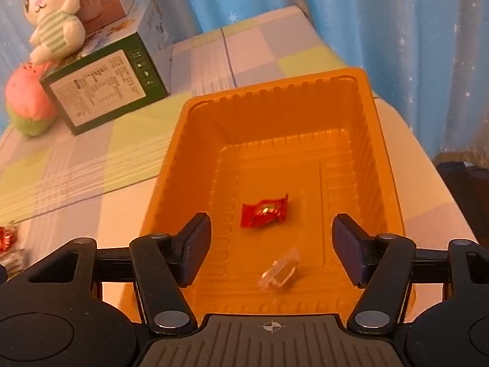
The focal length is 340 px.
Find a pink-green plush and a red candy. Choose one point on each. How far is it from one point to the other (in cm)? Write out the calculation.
Pink-green plush: pixel (32, 112), depth ≈ 53.1 cm
Red candy: pixel (255, 215), depth ≈ 32.0 cm
Difference in the image plane ≈ 45.3 cm
Depth difference = 53.1 - 32.0 = 21.1 cm
Straight-line distance = √(difference in the image plane² + depth difference²) = √(45.3² + 21.1²) = 50.0 cm
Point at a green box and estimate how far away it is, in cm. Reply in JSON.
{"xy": [118, 73], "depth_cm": 51.2}
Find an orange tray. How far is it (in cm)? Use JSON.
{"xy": [306, 139], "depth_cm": 40.3}
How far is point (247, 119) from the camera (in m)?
0.41
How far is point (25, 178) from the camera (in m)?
0.51
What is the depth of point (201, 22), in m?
0.79
